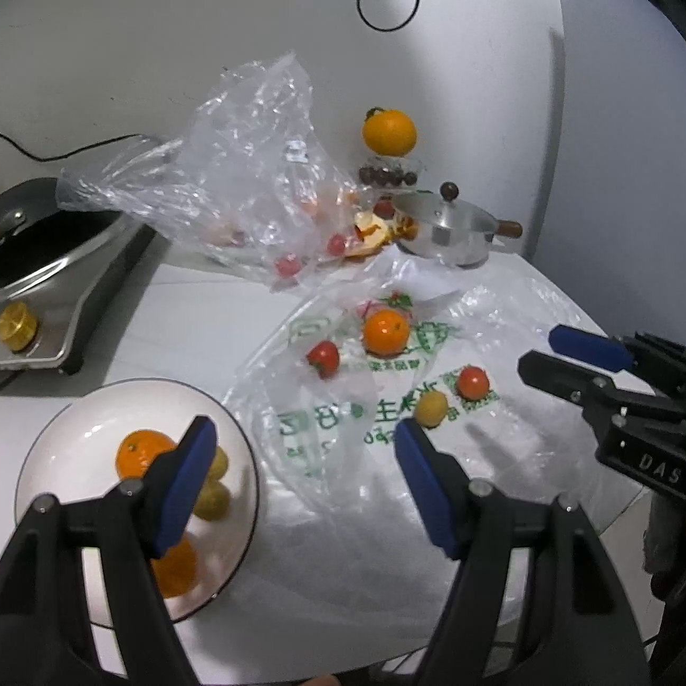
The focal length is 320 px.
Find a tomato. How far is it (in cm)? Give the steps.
Location: (323, 355)
Opposite edges: (315, 345), (335, 371)
Apparent size = sqrt((335 - 315)**2 + (371 - 345)**2) = 33 px
Real size ~ 2.6 cm
Depth = focal length * real size / apparent size = 320 * 2.6 / 33 = 25.2 cm
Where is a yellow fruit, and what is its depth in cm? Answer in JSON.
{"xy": [388, 132], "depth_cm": 45.1}
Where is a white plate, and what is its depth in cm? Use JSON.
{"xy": [71, 458], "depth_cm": 18.5}
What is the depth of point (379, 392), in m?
0.253
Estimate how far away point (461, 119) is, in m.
0.543
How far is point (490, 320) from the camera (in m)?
0.276
